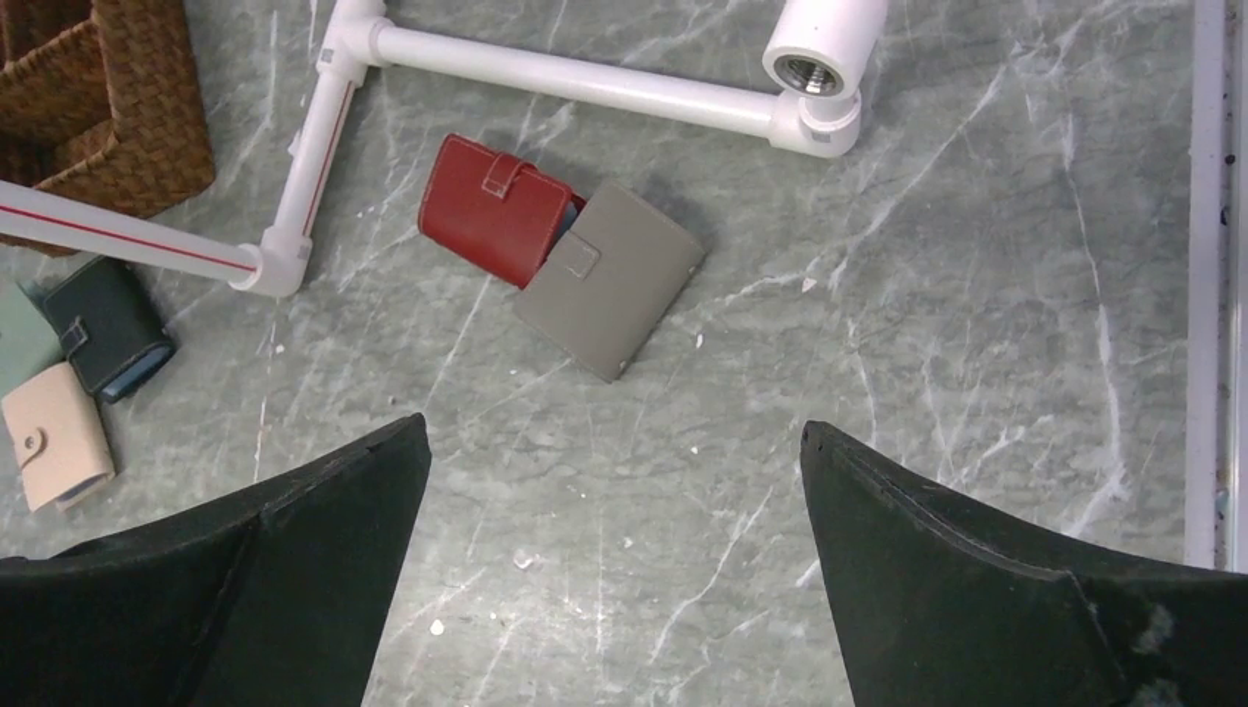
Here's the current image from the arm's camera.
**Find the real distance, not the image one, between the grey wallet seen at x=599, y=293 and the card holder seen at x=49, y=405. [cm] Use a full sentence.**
The direct distance between the grey wallet seen at x=599, y=293 and the card holder seen at x=49, y=405 works out to 49.1 centimeters.

